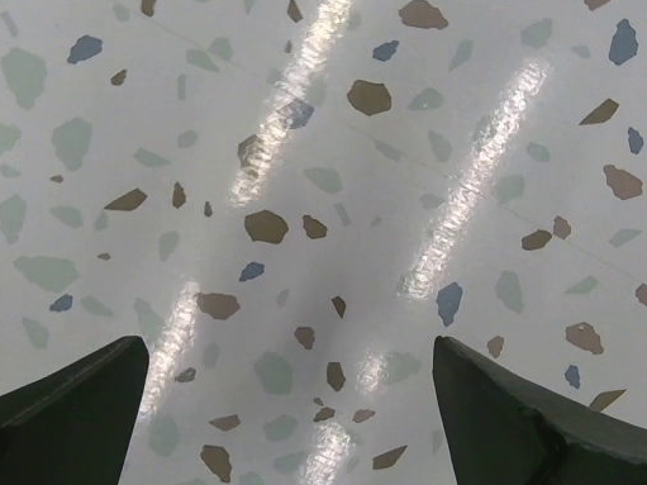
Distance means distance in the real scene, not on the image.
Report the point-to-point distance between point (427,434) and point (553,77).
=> Roughly 16.9 centimetres.
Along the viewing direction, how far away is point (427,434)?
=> Roughly 22.6 centimetres.
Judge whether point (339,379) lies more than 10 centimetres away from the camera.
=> Yes.
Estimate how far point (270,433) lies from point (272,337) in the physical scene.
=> Roughly 4.5 centimetres.
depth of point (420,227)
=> Roughly 21.9 centimetres.
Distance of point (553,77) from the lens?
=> Roughly 21.8 centimetres.
